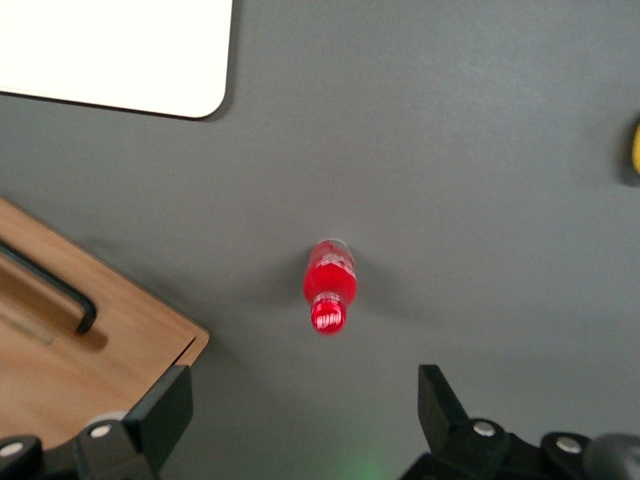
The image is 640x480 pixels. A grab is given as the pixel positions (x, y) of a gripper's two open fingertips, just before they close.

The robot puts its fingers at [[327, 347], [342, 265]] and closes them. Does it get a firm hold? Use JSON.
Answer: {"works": true}

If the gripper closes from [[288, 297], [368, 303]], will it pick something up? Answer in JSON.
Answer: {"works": true}

